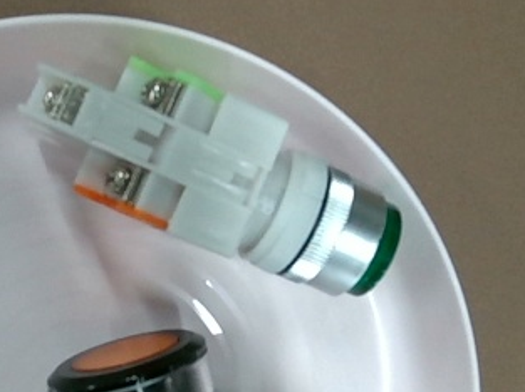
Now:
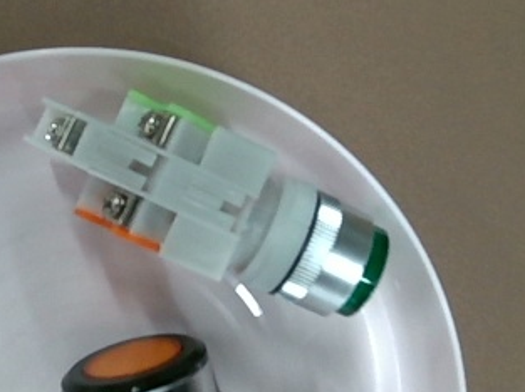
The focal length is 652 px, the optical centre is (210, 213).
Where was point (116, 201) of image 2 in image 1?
[120, 175]
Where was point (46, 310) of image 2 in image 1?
[34, 301]
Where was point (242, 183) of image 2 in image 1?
[254, 154]
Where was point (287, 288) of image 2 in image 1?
[298, 268]
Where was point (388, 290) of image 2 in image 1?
[395, 271]
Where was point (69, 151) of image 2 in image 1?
[68, 121]
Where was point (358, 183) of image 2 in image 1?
[365, 158]
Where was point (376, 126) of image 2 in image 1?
[377, 104]
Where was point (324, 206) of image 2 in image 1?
[335, 181]
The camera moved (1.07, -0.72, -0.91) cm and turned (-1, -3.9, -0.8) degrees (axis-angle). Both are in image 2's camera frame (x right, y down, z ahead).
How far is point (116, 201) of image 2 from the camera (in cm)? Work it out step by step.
In image 1: (120, 175)
Lens distortion: small
Without the rotation = (120, 175) rotated by (1, 3.9, 0.8) degrees = (165, 163)
Shift in x = 165 - 116 = 49 px
Pixels from centre = 165 - 210 = -45 px
Depth = (focal length * move right - pixels from centre * move ahead) / shift = (652 * 1.07 - (-45) * (-0.91)) / 49 = (697.64 - 40.95) / 49 = 656.69 / 49 = 13.4 cm
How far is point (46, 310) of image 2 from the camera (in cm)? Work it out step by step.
In image 1: (34, 301)
Lens distortion: small
Without the rotation = (34, 301) rotated by (1, 3.9, 0.8) degrees = (80, 286)
Shift in x = 80 - 46 = 34 px
Pixels from centre = 80 - 210 = -130 px
Depth = (focal length * move right - pixels from centre * move ahead) / shift = (652 * 1.07 - (-130) * (-0.91)) / 34 = (697.64 - 118.3) / 34 = 579.34 / 34 = 17.0 cm
